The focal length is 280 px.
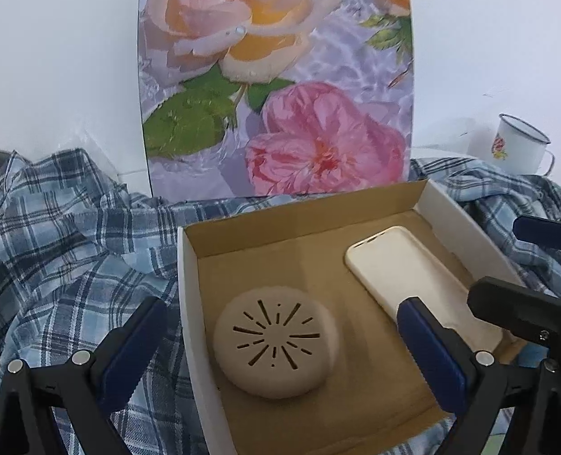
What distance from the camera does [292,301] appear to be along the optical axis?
0.18 m

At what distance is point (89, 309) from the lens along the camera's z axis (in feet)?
0.58

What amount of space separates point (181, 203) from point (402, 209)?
23.2cm

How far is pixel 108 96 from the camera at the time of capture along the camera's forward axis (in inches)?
11.22

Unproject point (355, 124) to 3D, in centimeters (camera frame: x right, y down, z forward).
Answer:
(8.0, -10.8, 27.2)

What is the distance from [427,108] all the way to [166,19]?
1.304ft

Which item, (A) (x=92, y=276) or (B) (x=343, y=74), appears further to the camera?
(B) (x=343, y=74)

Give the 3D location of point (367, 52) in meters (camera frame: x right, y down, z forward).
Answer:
(0.091, -0.182, 0.237)

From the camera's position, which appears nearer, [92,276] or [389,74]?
[92,276]

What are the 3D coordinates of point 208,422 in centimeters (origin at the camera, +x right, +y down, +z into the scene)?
(-3.5, 9.6, 10.7)

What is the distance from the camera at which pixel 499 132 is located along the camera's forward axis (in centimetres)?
33.5

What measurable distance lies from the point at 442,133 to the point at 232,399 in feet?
1.61

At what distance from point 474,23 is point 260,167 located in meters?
0.44

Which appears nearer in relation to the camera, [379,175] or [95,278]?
[95,278]

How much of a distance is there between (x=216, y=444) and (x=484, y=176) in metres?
0.38

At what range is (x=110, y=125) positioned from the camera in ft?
1.02

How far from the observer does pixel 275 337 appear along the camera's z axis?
16.5cm

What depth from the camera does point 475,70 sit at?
1.088 ft

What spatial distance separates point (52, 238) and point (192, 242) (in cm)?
15.2

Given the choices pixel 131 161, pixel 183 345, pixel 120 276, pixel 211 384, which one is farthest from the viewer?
pixel 131 161

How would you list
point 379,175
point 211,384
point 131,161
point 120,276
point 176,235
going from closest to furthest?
point 211,384
point 120,276
point 176,235
point 379,175
point 131,161

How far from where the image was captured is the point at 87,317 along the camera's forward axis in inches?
6.78

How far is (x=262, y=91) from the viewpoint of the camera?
250 mm
